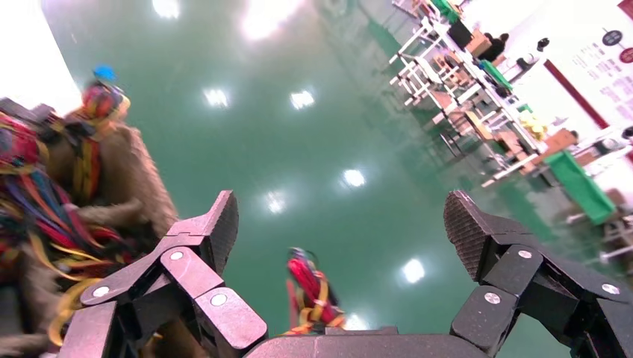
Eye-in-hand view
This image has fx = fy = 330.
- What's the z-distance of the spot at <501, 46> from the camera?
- 6120 millimeters.
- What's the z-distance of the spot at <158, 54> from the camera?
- 1846 millimeters.
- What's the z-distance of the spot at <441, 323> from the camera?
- 2045 millimeters.
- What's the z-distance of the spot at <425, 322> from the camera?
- 1969 millimeters.
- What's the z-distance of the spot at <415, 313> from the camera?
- 1951 millimeters.
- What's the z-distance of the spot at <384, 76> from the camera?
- 3854 millimeters.
